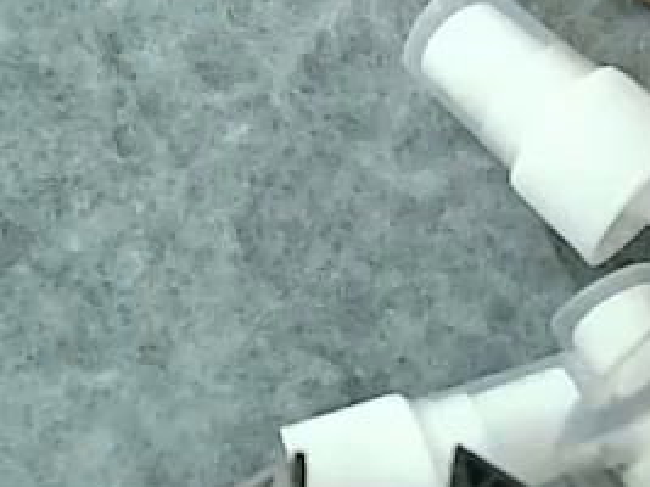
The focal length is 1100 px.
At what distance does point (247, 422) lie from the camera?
0.16m

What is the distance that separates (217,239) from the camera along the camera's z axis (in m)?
0.17

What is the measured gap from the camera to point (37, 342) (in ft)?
0.56

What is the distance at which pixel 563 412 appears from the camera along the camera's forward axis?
15.4 centimetres

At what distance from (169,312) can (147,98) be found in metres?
0.04

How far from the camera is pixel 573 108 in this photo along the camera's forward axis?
0.16 m

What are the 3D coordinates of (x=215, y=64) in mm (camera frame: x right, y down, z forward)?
(-18, -29, 186)

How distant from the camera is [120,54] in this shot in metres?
0.19

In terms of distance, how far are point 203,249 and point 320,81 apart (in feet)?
0.11

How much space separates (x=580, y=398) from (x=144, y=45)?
0.300ft

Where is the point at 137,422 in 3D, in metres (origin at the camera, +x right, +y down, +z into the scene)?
(-0.028, 0.027, 0.166)

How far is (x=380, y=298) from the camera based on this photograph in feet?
0.55

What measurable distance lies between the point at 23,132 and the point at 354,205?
0.05 metres

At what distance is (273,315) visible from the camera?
169mm

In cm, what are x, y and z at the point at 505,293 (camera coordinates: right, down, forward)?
(2.8, 0.8, 16.8)

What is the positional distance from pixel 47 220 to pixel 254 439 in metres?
0.05

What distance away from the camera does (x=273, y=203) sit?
17.4cm

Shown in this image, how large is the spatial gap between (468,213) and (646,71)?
0.04 meters
